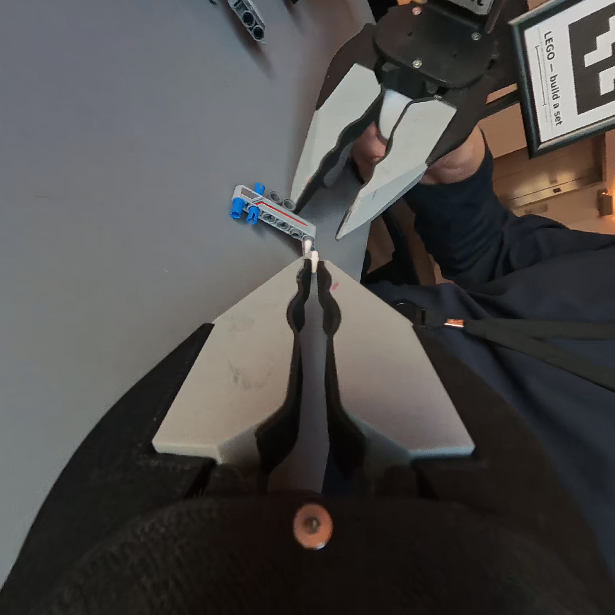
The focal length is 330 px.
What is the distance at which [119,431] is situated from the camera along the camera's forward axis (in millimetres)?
70

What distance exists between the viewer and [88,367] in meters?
0.098

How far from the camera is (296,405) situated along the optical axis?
3.03 inches

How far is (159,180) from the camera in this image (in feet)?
0.418

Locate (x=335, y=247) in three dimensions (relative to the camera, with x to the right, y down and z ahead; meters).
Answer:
(0.021, -0.044, 0.237)

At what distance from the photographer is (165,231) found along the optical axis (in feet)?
0.412

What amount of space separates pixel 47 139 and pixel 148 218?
0.034 meters

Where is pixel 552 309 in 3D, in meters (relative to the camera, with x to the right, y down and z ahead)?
(0.213, 0.000, 0.284)

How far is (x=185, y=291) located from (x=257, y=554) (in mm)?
98

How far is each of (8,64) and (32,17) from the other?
21mm

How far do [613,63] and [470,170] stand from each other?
21.56 inches

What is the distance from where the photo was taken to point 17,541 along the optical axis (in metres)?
0.080

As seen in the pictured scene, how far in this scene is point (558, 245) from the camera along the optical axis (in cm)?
36.0

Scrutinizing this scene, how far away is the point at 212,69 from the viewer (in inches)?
6.46

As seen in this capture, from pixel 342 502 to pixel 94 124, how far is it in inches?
5.22

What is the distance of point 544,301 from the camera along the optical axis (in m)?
0.291

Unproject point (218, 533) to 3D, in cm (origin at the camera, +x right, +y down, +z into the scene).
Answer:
(-1.3, 3.3, 5.1)
